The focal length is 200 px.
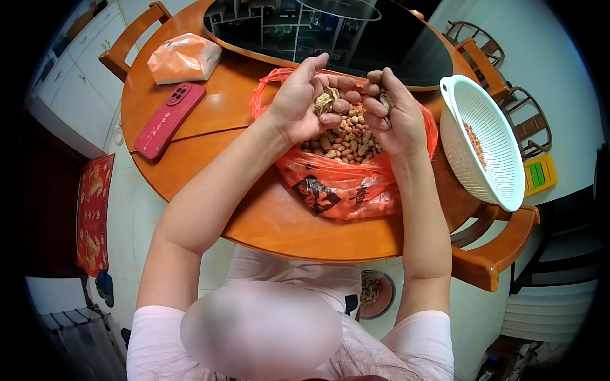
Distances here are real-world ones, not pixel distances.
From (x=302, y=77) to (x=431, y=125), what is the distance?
207mm

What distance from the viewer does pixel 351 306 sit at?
0.430 m

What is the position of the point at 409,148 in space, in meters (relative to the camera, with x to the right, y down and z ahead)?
(0.117, -0.054, 0.208)

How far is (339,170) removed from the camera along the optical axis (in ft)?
0.811

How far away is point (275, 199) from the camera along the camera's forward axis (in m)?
0.278

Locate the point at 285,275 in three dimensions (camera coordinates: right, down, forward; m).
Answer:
(-0.070, 0.225, 0.498)

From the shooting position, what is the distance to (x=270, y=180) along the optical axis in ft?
0.923

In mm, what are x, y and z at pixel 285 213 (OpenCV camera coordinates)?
(-36, 29, 276)

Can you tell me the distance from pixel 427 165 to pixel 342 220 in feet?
0.477

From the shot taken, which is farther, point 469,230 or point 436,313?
point 469,230

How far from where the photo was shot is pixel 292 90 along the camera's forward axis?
18.5 cm

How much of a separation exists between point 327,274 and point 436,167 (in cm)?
39.2

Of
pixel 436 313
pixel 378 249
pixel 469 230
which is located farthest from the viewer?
pixel 469 230

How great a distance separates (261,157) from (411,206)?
200mm

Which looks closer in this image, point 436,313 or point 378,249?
point 436,313

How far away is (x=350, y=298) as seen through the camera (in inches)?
18.10

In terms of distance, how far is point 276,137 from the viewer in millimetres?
210

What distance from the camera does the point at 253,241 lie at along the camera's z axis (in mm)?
259

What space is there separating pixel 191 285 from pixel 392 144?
0.309m

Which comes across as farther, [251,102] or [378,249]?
[378,249]

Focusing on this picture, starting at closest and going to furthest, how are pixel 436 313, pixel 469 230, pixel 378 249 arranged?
pixel 436 313 → pixel 378 249 → pixel 469 230

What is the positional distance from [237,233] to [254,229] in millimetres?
26

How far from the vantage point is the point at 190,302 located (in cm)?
17.9
